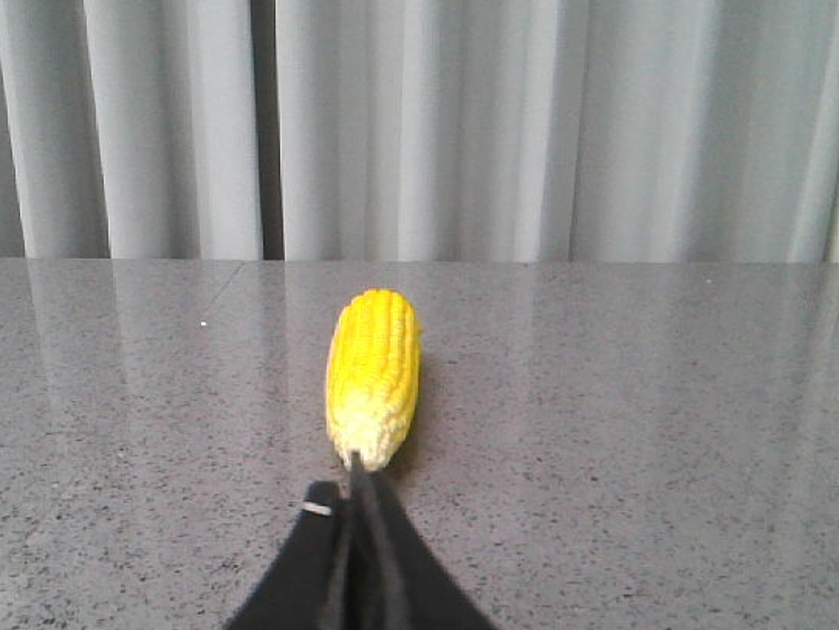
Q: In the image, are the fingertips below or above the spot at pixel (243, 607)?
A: above
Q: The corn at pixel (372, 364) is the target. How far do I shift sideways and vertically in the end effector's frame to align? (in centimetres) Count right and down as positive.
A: +1.1, +7.3
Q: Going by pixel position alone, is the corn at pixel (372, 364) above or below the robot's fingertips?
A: above
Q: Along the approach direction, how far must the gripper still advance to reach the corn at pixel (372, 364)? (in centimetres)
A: 23.6
